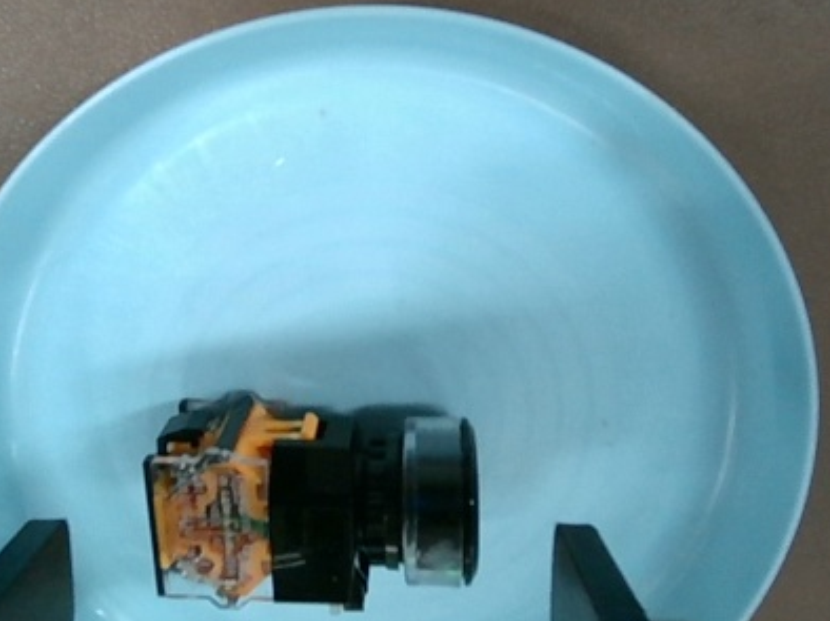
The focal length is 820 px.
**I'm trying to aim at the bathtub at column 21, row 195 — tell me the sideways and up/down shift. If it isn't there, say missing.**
missing

